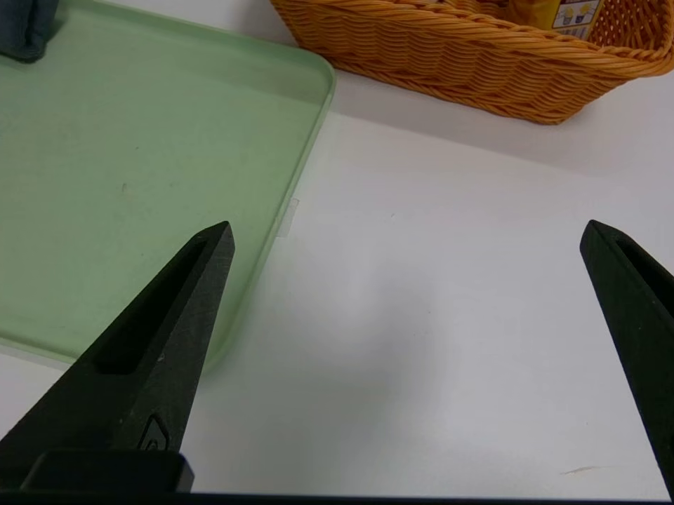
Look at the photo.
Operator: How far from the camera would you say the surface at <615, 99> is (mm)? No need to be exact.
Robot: About 368 mm
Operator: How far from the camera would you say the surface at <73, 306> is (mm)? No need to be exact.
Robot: About 265 mm
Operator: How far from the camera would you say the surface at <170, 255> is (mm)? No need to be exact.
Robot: About 282 mm
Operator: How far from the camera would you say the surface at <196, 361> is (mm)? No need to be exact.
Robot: About 96 mm
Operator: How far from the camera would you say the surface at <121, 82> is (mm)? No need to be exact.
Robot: About 351 mm
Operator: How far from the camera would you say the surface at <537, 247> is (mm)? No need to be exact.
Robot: About 295 mm
